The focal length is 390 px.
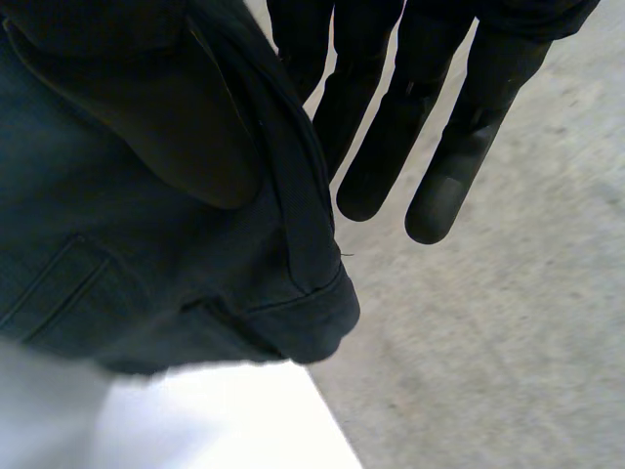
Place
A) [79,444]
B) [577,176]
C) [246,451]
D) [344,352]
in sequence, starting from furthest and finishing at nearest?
[344,352] → [577,176] → [246,451] → [79,444]

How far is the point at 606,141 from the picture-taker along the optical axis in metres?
0.559

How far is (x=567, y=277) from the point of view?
22.44 inches

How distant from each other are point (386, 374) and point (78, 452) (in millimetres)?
478

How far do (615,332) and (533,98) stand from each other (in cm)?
36.8

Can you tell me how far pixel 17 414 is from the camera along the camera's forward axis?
0.307 metres

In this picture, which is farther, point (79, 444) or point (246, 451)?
point (246, 451)

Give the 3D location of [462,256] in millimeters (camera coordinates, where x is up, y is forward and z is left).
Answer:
(-41, 628, -250)

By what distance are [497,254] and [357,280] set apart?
9.18 inches

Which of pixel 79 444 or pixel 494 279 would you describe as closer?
pixel 79 444

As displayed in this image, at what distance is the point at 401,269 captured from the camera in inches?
26.11

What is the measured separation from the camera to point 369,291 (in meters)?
0.683

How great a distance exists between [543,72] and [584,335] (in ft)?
1.323

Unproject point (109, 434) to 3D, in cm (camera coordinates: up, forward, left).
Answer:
(-18.9, 35.4, 18.5)

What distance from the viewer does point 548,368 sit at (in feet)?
1.884

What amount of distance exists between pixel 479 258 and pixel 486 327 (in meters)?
0.110

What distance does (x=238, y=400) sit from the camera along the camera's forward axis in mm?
520

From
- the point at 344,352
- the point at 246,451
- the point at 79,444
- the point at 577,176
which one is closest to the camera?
the point at 79,444

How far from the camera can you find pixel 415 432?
64.2cm

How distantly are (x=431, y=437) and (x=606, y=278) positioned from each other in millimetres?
365

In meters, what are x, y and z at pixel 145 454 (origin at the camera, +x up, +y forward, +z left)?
(-0.217, 0.370, 0.158)

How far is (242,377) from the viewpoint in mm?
557
